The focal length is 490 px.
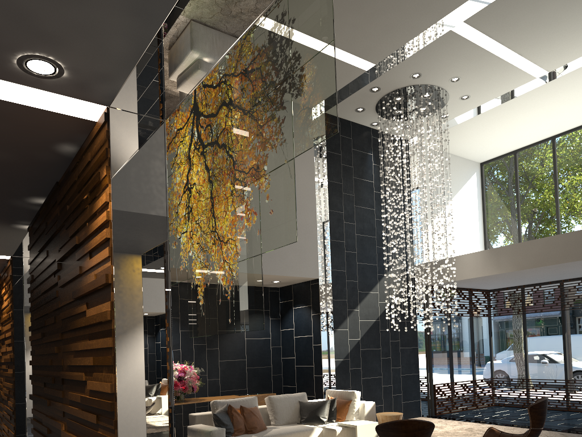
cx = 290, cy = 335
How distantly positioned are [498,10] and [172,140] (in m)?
4.88

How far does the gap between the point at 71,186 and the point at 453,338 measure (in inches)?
373

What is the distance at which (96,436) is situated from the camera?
276cm

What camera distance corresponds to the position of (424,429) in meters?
3.88

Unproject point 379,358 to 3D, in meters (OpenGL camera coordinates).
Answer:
(1.76, -0.44, -9.72)

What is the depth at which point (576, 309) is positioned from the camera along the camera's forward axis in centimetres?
1029

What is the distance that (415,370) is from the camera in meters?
10.3

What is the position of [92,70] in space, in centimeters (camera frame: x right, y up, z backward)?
(-90, 121, -223)

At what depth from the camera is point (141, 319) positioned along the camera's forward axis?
2603 millimetres

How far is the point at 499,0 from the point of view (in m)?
6.37

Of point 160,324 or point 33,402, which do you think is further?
point 33,402

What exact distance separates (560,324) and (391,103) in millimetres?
5849

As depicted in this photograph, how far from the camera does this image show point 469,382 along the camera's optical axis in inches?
448

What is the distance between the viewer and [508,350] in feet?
37.8

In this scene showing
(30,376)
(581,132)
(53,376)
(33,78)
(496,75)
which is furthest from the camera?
(581,132)

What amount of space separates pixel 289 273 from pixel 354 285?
5.01ft

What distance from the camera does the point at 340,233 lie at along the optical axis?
30.4 ft

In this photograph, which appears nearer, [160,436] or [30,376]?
[160,436]

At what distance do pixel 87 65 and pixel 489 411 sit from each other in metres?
10.5

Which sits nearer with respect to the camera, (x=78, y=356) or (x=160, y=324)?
(x=160, y=324)

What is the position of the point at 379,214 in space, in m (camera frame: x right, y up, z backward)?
(1.79, 2.45, -9.90)

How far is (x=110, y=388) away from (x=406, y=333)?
8.41 m

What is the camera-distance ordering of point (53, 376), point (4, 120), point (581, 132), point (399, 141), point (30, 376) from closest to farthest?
1. point (4, 120)
2. point (53, 376)
3. point (30, 376)
4. point (399, 141)
5. point (581, 132)
